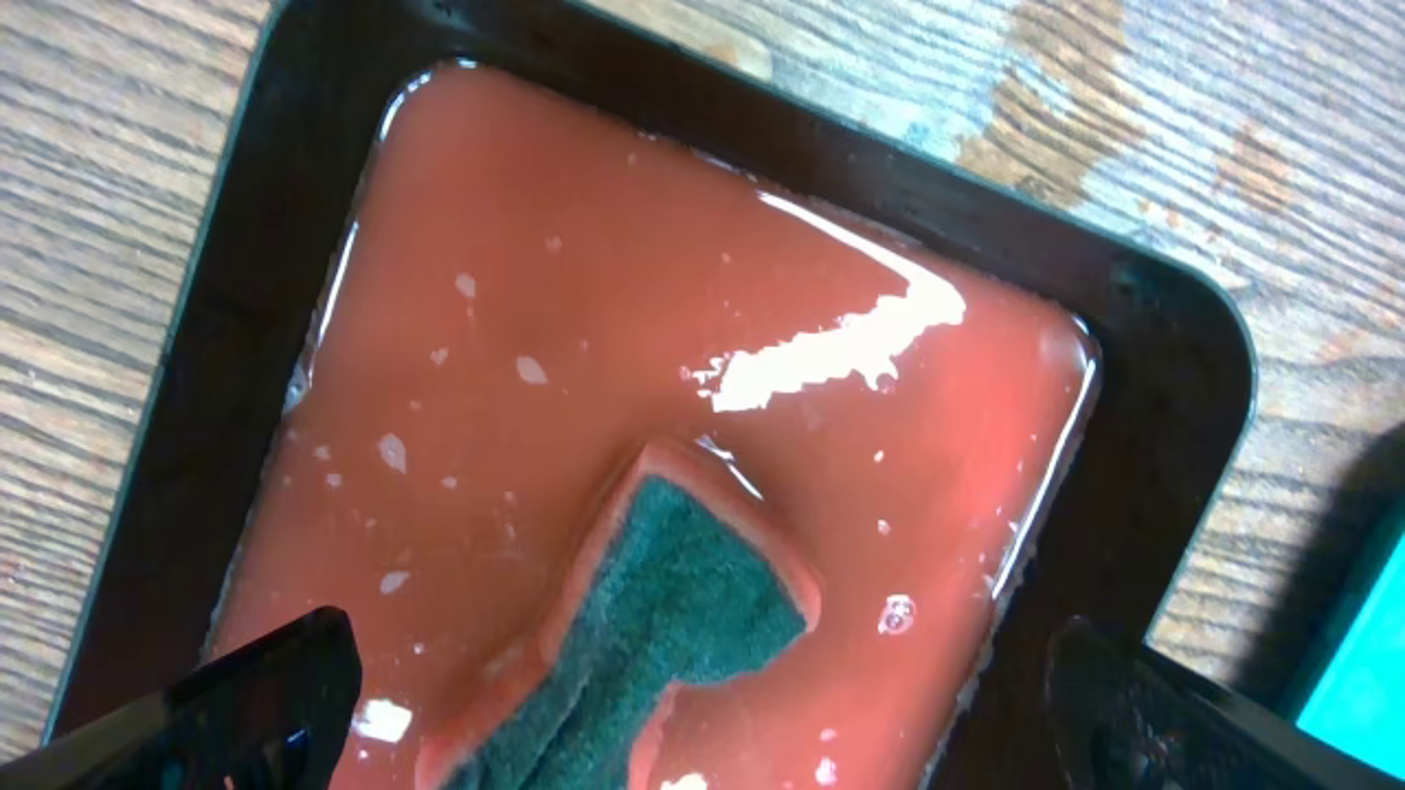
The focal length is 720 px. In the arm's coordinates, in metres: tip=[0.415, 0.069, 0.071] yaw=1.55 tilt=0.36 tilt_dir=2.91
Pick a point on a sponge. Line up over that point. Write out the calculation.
Sponge: pixel (690, 589)
Where the gripper would land: (682, 547)
Offset right in the picture ≈ 0.001 m
Offset up in the picture ≈ -0.008 m
Picture right, in the arm's axes = (cos(yaw), sin(yaw)) = (cos(1.55), sin(1.55)) = (0.021, 1.000)
Picture up, in the arm's axes = (-sin(yaw), cos(yaw)) = (-1.000, 0.021)
Move = offset right * picture right + offset up * picture up = 0.001 * (0.021, 1.000) + (-0.008) * (-1.000, 0.021) = (0.008, 0.001) m
Goal = tip + move = (0.415, 0.069) + (0.008, 0.001) = (0.423, 0.070) m
Length of the move = sqrt(0.008^2 + 0.001^2) = 0.008 m
Lined up already (within 0.02 m)? 0.008 < 0.02, so yes
